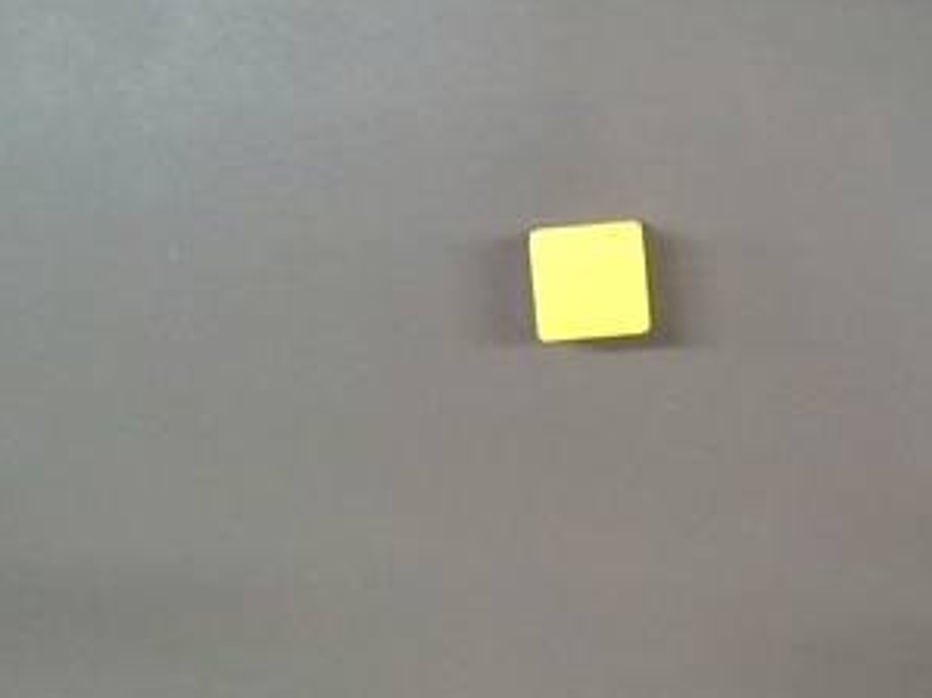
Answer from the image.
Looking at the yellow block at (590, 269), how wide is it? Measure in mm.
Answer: 49 mm
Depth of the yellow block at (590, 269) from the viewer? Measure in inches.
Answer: 20.7 in
